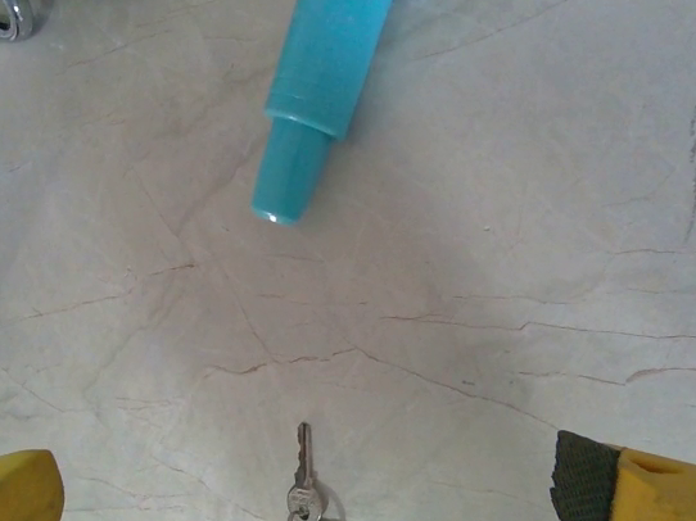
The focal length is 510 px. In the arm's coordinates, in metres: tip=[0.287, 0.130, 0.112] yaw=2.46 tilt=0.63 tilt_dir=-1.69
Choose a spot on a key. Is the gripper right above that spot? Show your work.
Key: pixel (306, 502)
Spot straight below the gripper: (408, 396)
Offset right in the image ≈ -0.042 m
Offset up in the image ≈ -0.044 m
Image right, in the arm's axes = (cos(yaw), sin(yaw)) = (cos(2.46), sin(2.46)) = (-0.777, 0.630)
Image up, in the arm's axes = (-sin(yaw), cos(yaw)) = (-0.630, -0.777)
Move = offset right * image right + offset up * image up = -0.042 * (-0.777, 0.630) + (-0.044) * (-0.630, -0.777) = (0.060, 0.008) m
Target = tip + move = (0.287, 0.130) + (0.060, 0.008) = (0.347, 0.138) m
Distance to move = sqrt(0.060^2 + 0.008^2) = 0.061 m
Lined up (within 0.02 m)? 0.061 >= 0.02, so no
